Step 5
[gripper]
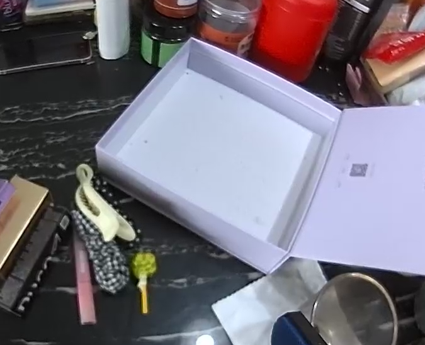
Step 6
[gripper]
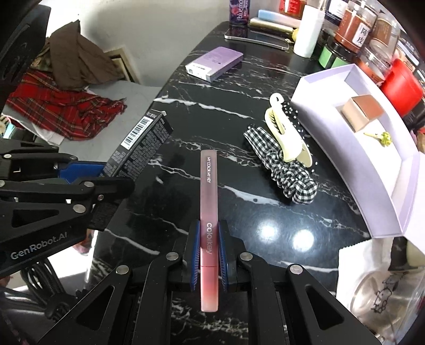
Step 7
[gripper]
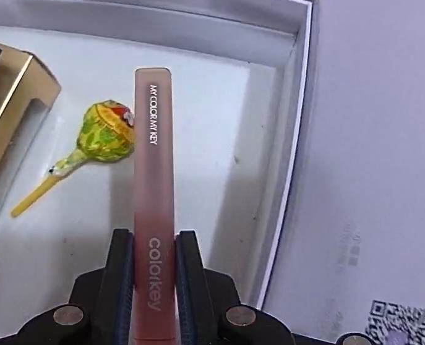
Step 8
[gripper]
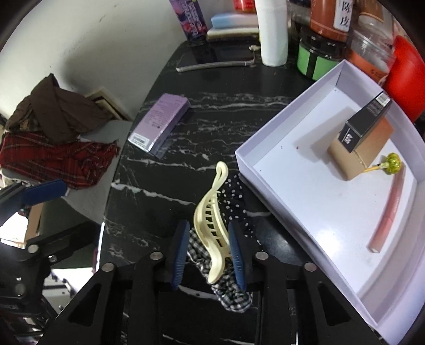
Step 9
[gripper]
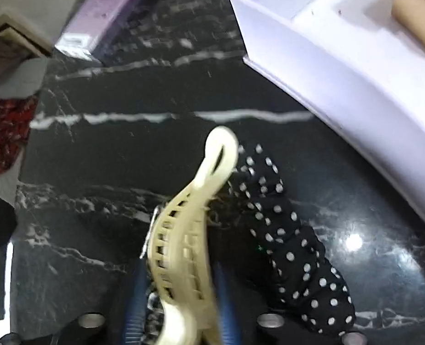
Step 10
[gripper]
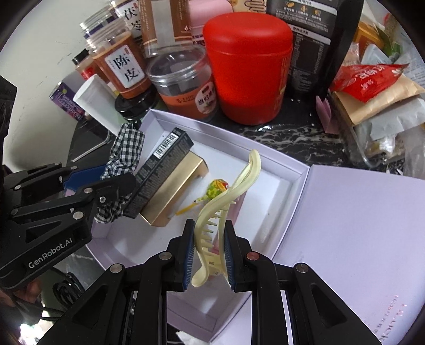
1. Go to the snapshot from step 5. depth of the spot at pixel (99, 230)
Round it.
Approx. 36 centimetres
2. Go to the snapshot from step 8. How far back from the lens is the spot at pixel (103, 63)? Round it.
Approx. 38 centimetres
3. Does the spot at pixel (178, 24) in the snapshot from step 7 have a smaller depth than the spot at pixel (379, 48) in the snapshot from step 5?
Yes
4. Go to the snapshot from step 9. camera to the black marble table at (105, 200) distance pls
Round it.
Approx. 16 centimetres
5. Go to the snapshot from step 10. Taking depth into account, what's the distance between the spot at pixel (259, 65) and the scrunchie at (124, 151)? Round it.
Approx. 15 centimetres
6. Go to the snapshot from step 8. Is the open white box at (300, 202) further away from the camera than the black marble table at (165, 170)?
No
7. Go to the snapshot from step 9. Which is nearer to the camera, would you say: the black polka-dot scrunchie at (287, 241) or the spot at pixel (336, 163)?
The black polka-dot scrunchie at (287, 241)
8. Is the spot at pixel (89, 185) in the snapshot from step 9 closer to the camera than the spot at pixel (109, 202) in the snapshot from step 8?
Yes
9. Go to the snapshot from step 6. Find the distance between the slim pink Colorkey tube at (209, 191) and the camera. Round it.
Approx. 12 centimetres
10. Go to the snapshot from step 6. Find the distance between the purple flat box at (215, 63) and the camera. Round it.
Approx. 20 centimetres
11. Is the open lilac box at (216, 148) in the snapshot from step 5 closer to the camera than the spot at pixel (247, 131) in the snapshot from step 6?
No
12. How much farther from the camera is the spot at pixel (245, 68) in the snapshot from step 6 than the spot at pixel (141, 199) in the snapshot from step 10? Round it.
4 centimetres
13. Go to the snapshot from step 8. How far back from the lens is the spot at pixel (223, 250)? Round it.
Approx. 12 centimetres
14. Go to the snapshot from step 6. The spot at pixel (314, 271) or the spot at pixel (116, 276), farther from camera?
The spot at pixel (314, 271)
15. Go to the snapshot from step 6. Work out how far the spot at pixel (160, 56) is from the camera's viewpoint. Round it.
Approx. 51 centimetres
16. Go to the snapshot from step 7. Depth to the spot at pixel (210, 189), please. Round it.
Approx. 17 centimetres
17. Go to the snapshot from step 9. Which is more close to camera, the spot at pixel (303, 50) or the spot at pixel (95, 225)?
The spot at pixel (303, 50)
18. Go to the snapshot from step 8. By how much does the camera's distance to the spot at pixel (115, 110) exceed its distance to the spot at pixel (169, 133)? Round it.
Approx. 45 centimetres
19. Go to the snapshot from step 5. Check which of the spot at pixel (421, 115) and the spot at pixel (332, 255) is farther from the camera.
The spot at pixel (421, 115)
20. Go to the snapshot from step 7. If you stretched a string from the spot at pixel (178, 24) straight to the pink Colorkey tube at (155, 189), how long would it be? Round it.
Approx. 9 centimetres
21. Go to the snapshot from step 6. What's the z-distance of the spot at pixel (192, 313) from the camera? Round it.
Approx. 13 centimetres
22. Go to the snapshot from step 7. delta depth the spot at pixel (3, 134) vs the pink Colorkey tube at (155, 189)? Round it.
Approx. 3 centimetres
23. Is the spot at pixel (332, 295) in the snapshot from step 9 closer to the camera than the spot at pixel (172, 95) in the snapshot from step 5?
Yes
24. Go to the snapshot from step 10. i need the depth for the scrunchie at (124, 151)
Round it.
Approx. 13 centimetres
